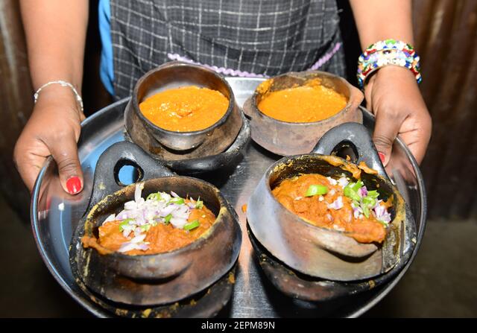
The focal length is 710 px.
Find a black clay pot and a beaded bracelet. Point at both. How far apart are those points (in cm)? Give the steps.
Black clay pot: at (159, 266), depth ≈ 58.7 cm
Beaded bracelet: at (387, 59), depth ≈ 84.3 cm
Offset across the image ≈ 31.9 cm
Depth offset = 84.3 - 58.7 = 25.6 cm
Straight-line distance = √(offset across the image² + depth offset²) = √(31.9² + 25.6²) = 40.9 cm
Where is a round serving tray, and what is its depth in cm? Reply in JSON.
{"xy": [236, 191], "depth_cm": 76.2}
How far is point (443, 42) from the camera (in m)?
1.097
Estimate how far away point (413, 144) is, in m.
0.807
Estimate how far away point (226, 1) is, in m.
0.839
